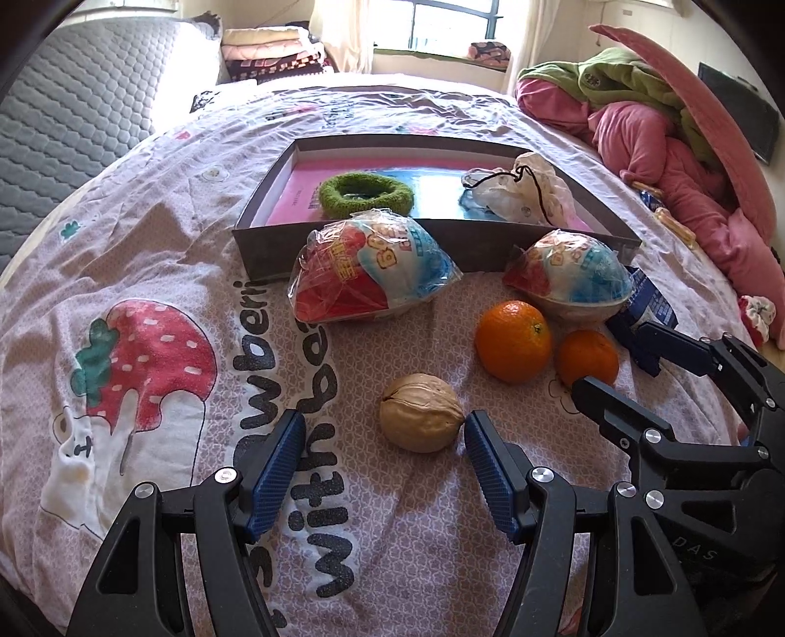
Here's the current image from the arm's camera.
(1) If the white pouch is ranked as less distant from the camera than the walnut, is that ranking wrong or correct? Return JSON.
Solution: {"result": "wrong"}
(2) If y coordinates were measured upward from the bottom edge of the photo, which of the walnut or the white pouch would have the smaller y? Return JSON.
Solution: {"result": "the walnut"}
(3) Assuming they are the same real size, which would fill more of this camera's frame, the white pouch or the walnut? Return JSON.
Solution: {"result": "the walnut"}
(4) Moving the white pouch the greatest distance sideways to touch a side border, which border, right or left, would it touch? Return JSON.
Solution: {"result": "left"}
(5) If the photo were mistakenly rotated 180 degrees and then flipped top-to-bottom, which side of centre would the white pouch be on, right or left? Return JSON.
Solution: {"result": "left"}
